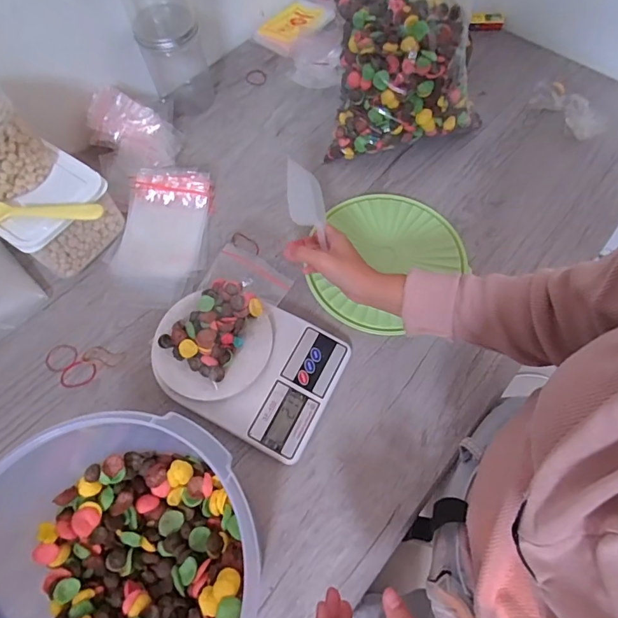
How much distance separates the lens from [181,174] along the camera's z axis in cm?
60.3

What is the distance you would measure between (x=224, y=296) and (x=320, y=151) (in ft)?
1.029

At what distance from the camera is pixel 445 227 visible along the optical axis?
58.4 centimetres

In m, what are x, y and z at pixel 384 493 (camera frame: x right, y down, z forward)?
(0.079, 0.193, 0.458)

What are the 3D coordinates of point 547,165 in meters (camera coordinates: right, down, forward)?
(0.369, -0.222, 0.649)

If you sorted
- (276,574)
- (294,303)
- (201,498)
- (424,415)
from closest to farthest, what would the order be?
(201,498) → (276,574) → (424,415) → (294,303)

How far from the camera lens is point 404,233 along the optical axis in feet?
1.918

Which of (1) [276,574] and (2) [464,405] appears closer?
(1) [276,574]

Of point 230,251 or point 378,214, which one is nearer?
point 230,251

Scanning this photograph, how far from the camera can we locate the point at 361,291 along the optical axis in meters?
0.458

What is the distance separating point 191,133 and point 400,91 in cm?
33.0

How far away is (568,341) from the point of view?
1.195 feet

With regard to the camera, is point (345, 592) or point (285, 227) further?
point (285, 227)

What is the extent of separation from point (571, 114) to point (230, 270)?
0.594 meters

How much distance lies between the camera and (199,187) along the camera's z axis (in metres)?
0.604

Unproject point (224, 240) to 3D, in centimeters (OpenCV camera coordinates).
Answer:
(-11.7, -9.5, 59.7)

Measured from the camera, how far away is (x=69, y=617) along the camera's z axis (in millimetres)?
378

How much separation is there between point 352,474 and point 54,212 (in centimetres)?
44.4

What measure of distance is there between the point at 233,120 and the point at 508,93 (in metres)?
0.462

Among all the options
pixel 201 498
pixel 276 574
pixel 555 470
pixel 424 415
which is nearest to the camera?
pixel 555 470

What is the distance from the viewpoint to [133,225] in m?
0.597

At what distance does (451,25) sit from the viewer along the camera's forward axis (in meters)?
0.524

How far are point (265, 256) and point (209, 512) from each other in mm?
314
